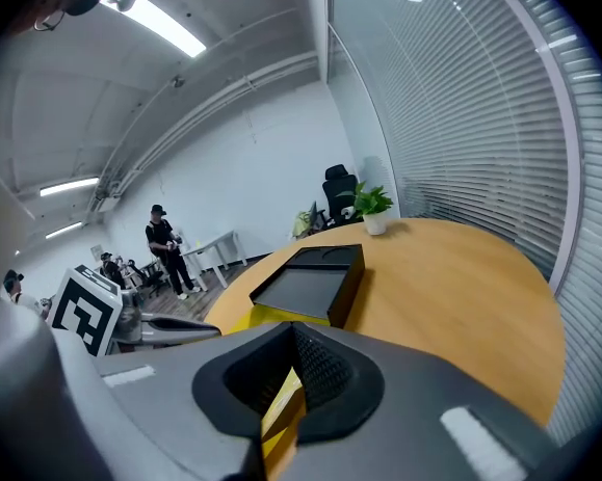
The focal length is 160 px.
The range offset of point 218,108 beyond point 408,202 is 33.2 inches.
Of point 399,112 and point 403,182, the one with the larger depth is point 403,182.
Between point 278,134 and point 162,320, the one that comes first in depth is point 162,320.
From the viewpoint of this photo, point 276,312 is 13.1 inches away.
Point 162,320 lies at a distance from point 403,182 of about 51.1 inches.
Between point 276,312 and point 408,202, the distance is 44.0 inches.
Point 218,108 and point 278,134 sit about 40.9 inches from each other.
